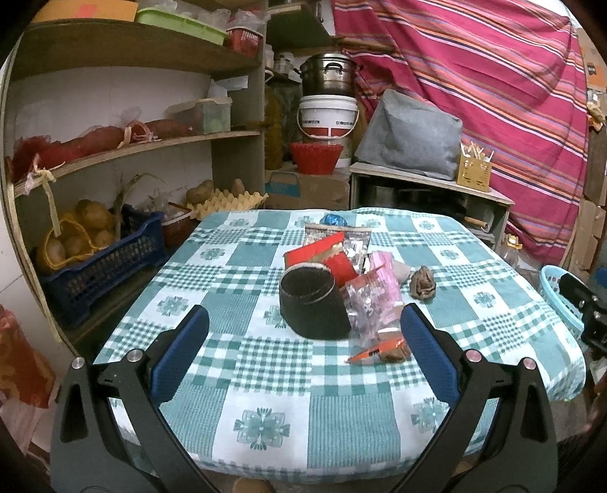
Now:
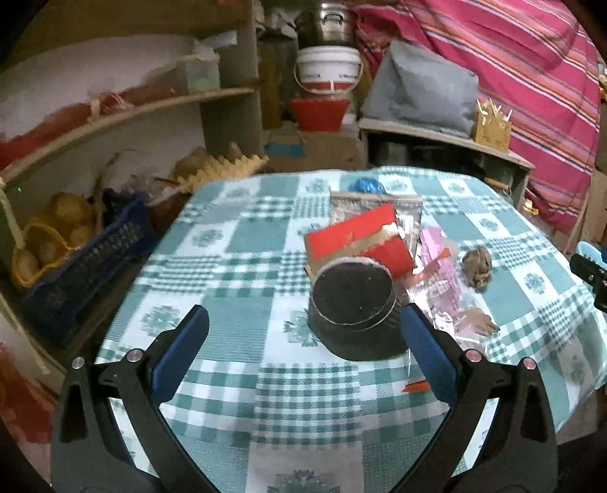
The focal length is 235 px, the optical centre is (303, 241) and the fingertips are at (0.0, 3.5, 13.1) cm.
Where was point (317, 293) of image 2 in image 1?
[283, 282]
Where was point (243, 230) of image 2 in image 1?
[241, 250]
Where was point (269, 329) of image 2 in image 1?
[253, 315]
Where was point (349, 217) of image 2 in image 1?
[316, 241]
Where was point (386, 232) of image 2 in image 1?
[336, 249]
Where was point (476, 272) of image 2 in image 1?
[418, 286]
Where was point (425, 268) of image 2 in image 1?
[363, 276]
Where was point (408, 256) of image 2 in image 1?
[350, 267]
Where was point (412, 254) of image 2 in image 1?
[358, 267]
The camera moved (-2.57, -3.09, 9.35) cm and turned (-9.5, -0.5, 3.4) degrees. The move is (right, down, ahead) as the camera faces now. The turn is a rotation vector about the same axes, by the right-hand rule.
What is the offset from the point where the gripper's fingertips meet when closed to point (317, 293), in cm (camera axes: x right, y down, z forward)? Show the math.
In image 1: (283, 282)
Lens distortion: small
Without the rotation = (283, 282) rotated by (9.5, 0.5, -3.4) degrees = (287, 244)
Parallax in y = 244 − 293 = -49 px
Pixels from centre = 244 − 241 = 3 px
Depth = (focal length × move down − pixels from centre × move ahead) / parallax = (235 × (-3.09) − 3 × 9.35) / (-49) = (-726.15 − 28.05) / (-49) = -754.2 / (-49) = 15.4 cm
Right of the camera = (x − centre x) × depth / focal length = (317 − 303) × 15.4 / 235 = 0.9 cm
Down from the camera = (y − centre y) × depth / focal length = (293 − 241) × 15.4 / 235 = 3.4 cm
From the fingertips = (right, down, depth) − fingertips = (0.9, 3.4, 15.4) − (0.0, 3.5, 13.1) = (0.9, -0.1, 2.3) cm
Between the fingers? no
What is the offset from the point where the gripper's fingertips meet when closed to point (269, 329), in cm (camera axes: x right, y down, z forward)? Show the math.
In image 1: (253, 315)
Lens distortion: small
Without the rotation = (253, 315) rotated by (9.5, 0.5, -3.4) degrees = (260, 276)
Parallax in y = 276 − 329 = -53 px
Pixels from centre = 276 − 241 = 35 px
Depth = (focal length × move down − pixels from centre × move ahead) / parallax = (235 × (-3.09) − 35 × 9.35) / (-53) = (-726.15 − 327.25) / (-53) = -1053.4 / (-53) = 19.9 cm
Right of the camera ≈ -3.0 cm
Down from the camera ≈ 7.8 cm
From the fingertips = (right, down, depth) − fingertips = (-3.0, 7.8, 19.9) − (0.0, 3.5, 13.1) = (-3.0, 4.3, 6.8) cm
Between the fingers? no
